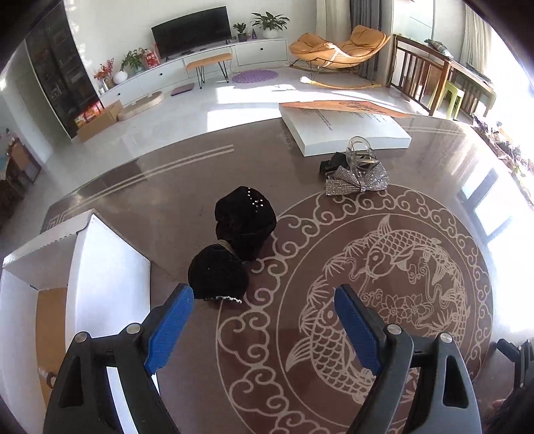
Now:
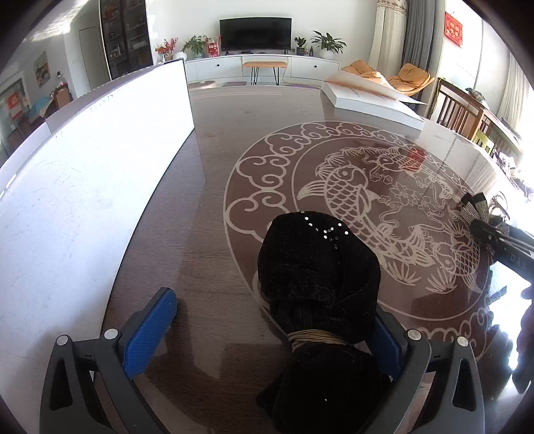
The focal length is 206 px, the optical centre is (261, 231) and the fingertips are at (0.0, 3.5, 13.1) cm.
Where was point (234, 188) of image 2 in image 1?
[226, 370]
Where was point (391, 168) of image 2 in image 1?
[382, 270]
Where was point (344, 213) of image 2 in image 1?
[330, 372]
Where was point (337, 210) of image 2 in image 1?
[324, 370]
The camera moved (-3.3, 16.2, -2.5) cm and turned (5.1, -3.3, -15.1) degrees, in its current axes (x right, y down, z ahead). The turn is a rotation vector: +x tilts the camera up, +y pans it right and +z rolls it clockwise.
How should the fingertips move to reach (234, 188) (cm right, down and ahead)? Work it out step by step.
Match in image 1: (226, 370)
Lens distortion: too large to triangulate
Depth ~ 16.9 cm
Right of the camera = (x - centre x) * depth / focal length = (234 - 261) * 16.9 / 206 = -2.2 cm
Down from the camera = (y - centre y) * depth / focal length = (188 - 231) * 16.9 / 206 = -3.5 cm
From the fingertips = (right, down, depth) - fingertips = (-2.2, -3.5, 16.9) - (0.0, 3.5, 13.1) = (-2.2, -7.0, 3.8) cm
Between the fingers? no
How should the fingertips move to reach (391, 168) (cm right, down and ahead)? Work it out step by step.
Match in image 1: (382, 270)
Lens distortion: too large to triangulate
Depth ~ 19.5 cm
Right of the camera ~ 15.0 cm
Down from the camera ~ -7.3 cm
From the fingertips = (right, down, depth) - fingertips = (15.0, -7.3, 19.5) - (0.0, 3.5, 13.1) = (15.0, -10.8, 6.4) cm
Between the fingers? no
